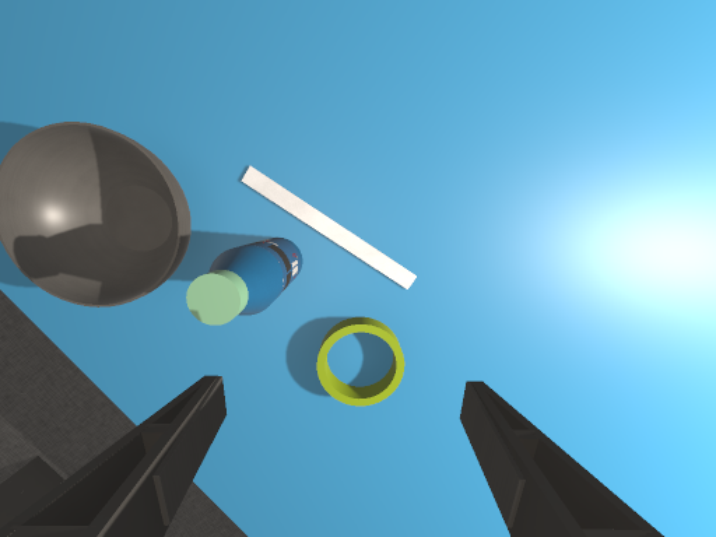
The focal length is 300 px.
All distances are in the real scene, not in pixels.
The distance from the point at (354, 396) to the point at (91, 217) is 326 mm.
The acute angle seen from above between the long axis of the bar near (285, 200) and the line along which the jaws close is 31 deg.
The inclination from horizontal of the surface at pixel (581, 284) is 0 deg.
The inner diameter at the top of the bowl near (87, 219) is 147 mm.
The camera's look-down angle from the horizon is 80 deg.
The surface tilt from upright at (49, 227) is 33 deg.
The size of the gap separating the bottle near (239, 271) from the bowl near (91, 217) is 46 mm.
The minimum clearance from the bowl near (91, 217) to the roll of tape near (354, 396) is 156 mm.
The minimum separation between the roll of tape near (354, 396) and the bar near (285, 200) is 47 mm.
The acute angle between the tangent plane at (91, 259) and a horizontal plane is 45 deg.
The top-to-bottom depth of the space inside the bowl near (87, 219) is 61 mm.
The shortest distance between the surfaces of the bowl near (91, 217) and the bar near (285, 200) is 54 mm.
